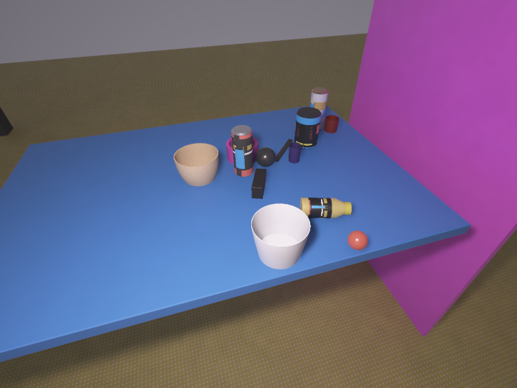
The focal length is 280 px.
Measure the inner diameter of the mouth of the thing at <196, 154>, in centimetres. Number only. 11.1
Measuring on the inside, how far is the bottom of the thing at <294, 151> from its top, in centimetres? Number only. 4.8
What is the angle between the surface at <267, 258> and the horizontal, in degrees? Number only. 81
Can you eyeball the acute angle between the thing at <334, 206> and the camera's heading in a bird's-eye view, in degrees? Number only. 87
